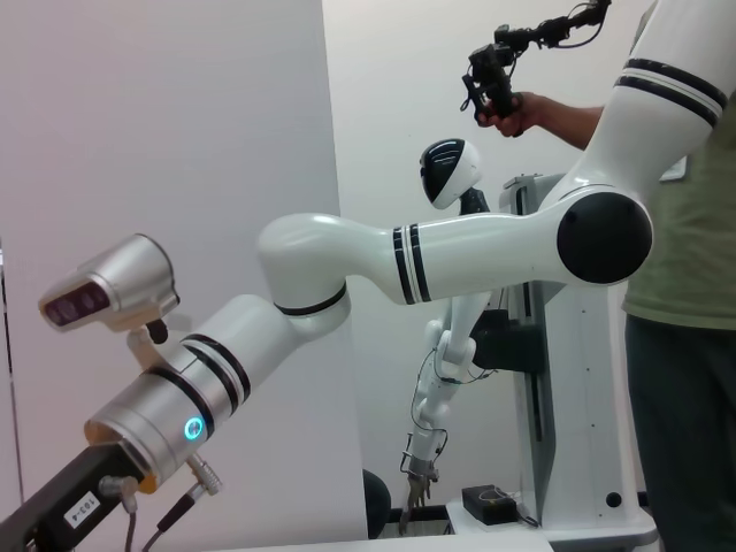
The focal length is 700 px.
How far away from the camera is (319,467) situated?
825 mm

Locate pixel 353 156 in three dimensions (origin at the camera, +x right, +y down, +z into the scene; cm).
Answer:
(-2.5, -46.3, 265.0)

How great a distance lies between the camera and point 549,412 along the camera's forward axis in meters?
2.026

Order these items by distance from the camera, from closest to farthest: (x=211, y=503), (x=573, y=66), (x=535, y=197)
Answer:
1. (x=211, y=503)
2. (x=535, y=197)
3. (x=573, y=66)

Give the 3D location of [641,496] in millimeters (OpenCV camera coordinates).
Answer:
(1115, 864, 2809)

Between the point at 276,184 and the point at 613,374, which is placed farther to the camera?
the point at 613,374

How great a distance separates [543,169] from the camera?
8.749 ft

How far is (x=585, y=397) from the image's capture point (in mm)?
2006

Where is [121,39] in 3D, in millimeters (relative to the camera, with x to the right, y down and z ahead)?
(-279, -281, 827)

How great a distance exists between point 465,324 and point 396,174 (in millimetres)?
921

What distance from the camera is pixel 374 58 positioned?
262.9 cm

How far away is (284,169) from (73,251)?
10.44 inches

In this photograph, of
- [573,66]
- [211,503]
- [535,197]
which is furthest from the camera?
[573,66]

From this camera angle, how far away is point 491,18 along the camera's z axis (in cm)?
261.4

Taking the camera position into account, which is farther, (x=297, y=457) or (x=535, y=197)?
(x=535, y=197)

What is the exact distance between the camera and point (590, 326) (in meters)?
1.995

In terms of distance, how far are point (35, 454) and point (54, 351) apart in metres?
0.123

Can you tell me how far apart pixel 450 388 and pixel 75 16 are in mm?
1378

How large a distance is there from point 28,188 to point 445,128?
2.003 m

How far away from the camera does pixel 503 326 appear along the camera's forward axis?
2027 millimetres

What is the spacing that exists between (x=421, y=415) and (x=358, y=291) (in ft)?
2.601

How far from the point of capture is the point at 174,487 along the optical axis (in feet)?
2.707

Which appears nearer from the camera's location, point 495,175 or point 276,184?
point 276,184
